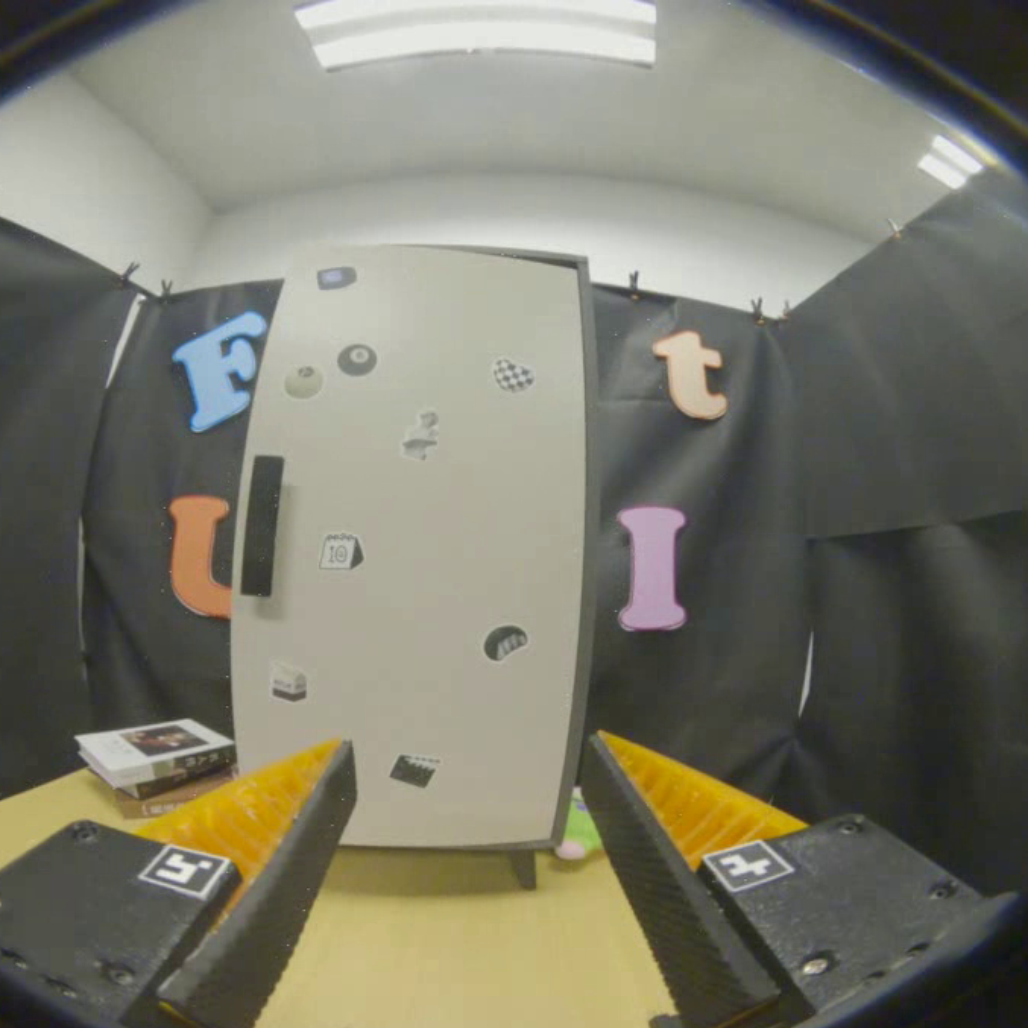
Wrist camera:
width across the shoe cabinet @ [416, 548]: 368 mm.
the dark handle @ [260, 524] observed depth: 480 mm.
